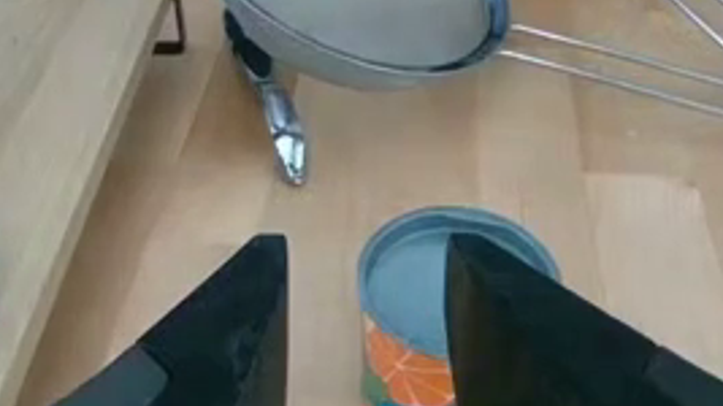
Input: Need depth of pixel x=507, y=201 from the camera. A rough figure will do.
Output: Roughly 16 inches
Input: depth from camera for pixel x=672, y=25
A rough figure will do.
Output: Roughly 19 inches
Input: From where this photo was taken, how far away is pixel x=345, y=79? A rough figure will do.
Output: Roughly 16 inches
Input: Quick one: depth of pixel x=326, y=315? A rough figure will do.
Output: Roughly 14 inches
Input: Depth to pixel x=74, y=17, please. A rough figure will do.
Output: Roughly 17 inches
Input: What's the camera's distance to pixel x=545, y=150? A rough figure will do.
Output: Roughly 16 inches
